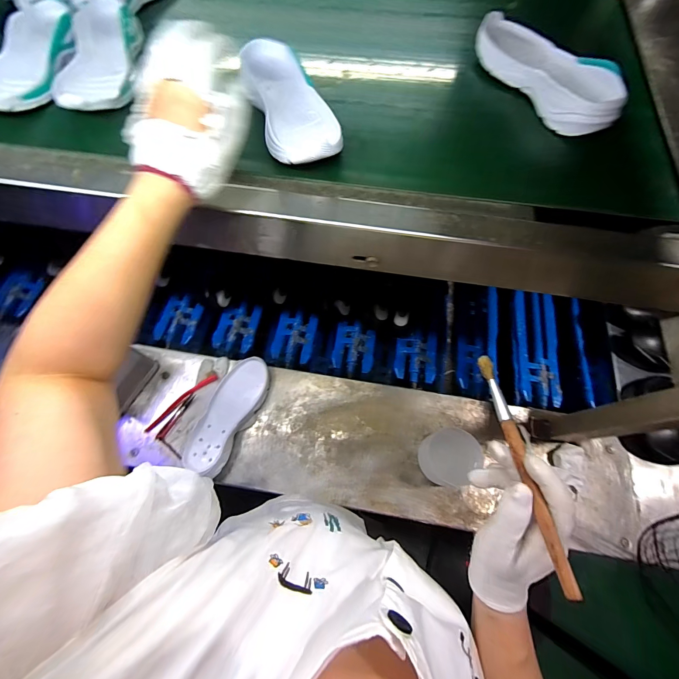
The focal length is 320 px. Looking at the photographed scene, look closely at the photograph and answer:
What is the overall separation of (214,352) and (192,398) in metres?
0.130

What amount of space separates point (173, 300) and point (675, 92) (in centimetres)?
98.0

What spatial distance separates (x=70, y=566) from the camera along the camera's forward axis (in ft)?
0.483

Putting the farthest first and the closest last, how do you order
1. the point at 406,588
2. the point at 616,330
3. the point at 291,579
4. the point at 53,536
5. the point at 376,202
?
the point at 616,330 → the point at 376,202 → the point at 406,588 → the point at 291,579 → the point at 53,536

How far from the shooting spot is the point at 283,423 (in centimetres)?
64.3

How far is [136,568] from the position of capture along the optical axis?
0.180m

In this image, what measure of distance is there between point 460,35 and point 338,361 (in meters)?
0.602

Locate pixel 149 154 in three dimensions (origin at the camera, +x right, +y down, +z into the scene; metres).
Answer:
(-0.176, -0.171, 0.299)

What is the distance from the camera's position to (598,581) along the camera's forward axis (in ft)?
3.147

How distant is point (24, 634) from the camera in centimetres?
12.8

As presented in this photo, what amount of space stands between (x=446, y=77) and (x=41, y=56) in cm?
56.6

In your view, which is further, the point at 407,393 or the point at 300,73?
the point at 407,393

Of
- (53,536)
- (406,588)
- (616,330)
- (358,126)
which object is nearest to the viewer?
(53,536)

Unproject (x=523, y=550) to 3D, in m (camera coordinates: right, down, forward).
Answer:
(0.149, 0.170, 0.261)

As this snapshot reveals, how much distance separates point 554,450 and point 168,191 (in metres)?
0.748

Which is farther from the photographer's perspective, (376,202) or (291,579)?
(376,202)

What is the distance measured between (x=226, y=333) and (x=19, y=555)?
654 millimetres

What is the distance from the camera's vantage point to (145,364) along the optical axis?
669mm

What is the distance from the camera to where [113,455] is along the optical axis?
0.882 ft

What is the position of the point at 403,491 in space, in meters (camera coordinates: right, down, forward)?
(0.119, 0.280, 0.596)

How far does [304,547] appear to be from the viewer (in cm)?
27.0

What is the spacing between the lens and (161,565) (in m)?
0.197

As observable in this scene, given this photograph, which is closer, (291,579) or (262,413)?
(291,579)
